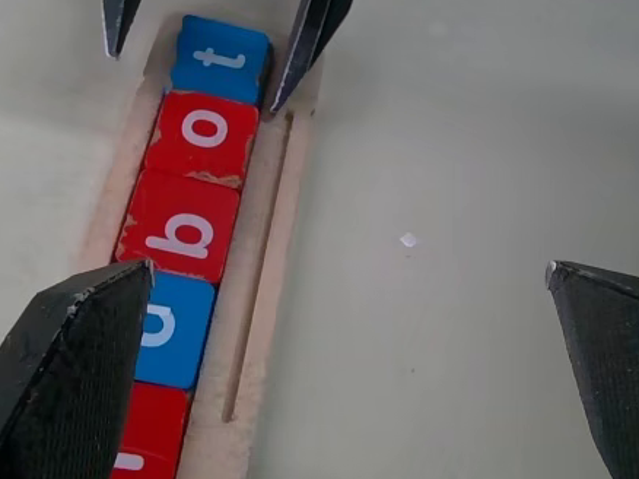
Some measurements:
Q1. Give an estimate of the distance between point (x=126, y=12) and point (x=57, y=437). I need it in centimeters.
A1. 15.9

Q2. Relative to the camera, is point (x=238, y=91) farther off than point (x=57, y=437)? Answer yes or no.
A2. yes

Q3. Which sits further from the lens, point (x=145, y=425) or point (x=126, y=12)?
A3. point (x=126, y=12)

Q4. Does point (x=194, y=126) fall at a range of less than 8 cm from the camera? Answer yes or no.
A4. no

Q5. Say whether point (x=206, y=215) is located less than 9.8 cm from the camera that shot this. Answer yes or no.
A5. no

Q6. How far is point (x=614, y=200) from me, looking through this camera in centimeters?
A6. 21.9

